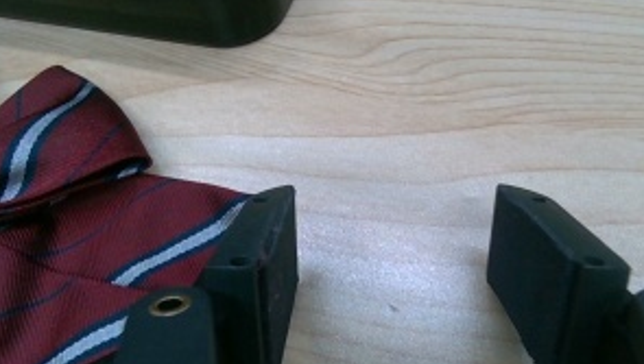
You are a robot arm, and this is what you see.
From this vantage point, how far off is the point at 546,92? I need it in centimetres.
Approximately 13.4 cm.
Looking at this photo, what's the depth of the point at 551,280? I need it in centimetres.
Close to 7.0 cm.
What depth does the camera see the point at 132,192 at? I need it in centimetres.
That's 12.2 cm.
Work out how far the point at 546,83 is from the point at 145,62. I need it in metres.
It comes to 0.125 m.
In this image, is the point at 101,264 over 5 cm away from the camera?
yes
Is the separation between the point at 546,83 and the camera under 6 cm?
no
